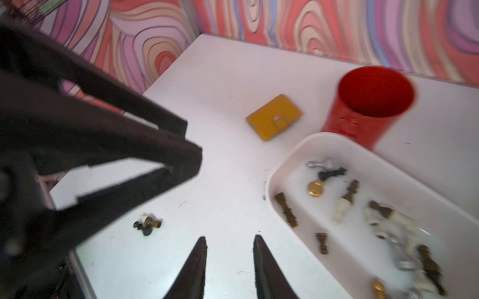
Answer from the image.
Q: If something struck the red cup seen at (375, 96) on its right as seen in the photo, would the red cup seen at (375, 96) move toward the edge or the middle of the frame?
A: the middle
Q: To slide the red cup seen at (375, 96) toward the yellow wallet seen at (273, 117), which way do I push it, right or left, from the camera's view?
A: left
